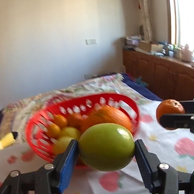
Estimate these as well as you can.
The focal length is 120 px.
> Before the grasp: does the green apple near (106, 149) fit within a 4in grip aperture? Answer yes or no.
yes
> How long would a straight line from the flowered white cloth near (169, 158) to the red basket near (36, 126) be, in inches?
13.0in
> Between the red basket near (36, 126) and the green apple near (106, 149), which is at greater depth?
the red basket
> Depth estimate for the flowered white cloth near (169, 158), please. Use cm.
25.9cm
